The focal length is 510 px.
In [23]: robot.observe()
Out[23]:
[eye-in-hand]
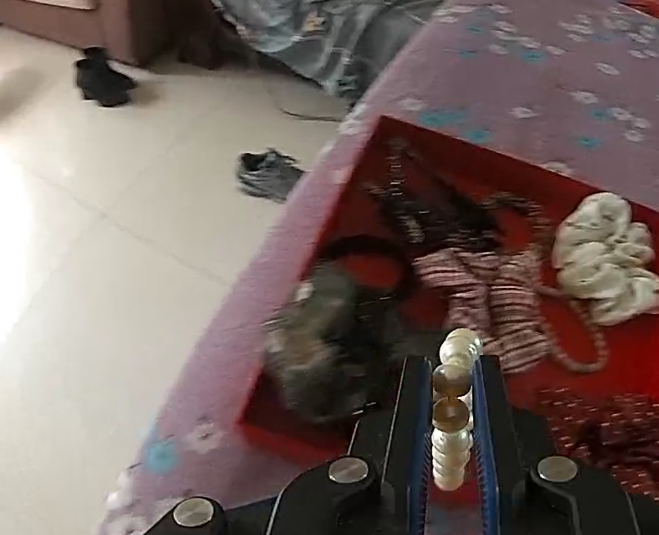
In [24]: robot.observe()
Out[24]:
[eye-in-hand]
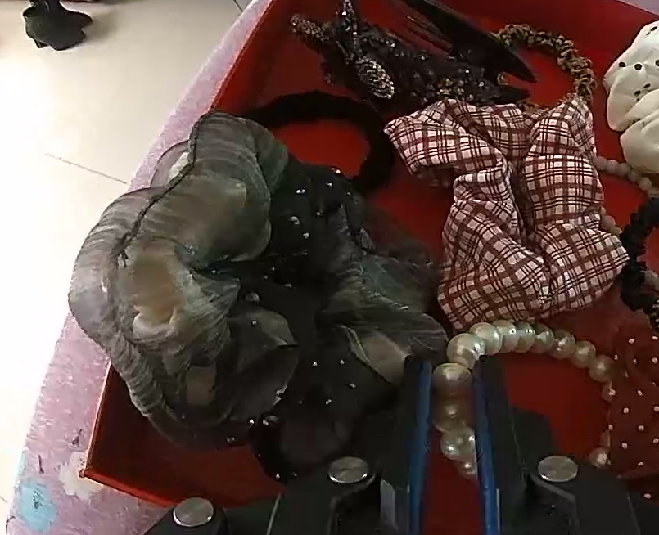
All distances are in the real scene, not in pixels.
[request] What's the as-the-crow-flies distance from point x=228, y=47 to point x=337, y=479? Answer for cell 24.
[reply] 212 millimetres
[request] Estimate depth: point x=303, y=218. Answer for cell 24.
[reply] 130 millimetres
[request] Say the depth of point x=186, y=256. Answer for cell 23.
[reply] 1262 millimetres
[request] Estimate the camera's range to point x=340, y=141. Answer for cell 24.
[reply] 187 millimetres
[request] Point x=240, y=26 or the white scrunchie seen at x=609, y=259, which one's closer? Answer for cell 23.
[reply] the white scrunchie seen at x=609, y=259
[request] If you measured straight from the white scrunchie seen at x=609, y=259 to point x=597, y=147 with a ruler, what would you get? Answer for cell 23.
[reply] 167 millimetres
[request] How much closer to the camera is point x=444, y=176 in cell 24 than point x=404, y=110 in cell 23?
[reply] 255 millimetres
